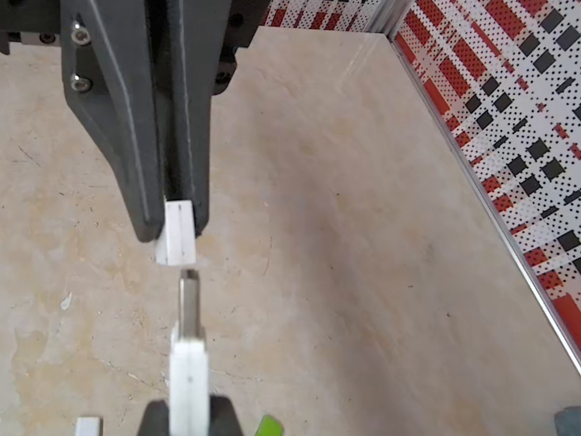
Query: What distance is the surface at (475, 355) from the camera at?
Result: 0.513 meters
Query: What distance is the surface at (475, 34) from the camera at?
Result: 0.691 meters
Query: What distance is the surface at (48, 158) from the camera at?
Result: 0.409 meters
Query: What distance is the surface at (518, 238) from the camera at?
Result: 0.671 meters
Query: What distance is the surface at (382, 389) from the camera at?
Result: 0.447 meters
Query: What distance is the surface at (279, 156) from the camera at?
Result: 0.549 meters
